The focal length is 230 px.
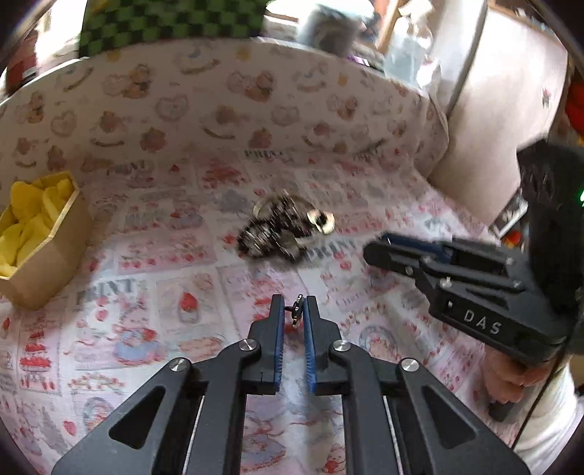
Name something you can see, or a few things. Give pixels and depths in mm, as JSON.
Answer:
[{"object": "small silver earring", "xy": [296, 313], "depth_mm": 124}]

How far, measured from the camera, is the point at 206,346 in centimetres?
10.8

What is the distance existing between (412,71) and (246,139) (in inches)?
13.35

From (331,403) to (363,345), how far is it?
0.045 meters

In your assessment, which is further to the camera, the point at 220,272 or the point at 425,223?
the point at 425,223

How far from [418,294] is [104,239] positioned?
260mm

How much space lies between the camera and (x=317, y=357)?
0.071 m

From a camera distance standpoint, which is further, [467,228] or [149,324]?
[467,228]

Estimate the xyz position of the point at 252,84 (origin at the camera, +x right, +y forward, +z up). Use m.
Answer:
(-0.041, 0.195, 0.171)

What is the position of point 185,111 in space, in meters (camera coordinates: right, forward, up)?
(-0.111, 0.188, 0.139)

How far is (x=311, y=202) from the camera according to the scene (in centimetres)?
21.3

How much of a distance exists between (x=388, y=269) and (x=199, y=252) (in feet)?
0.432

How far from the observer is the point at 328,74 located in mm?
213

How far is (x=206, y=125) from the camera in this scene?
213 millimetres

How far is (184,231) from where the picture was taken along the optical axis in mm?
157

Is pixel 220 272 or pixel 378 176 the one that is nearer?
pixel 220 272

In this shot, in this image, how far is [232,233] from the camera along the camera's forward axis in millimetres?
168

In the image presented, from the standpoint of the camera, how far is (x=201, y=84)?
17.2 cm
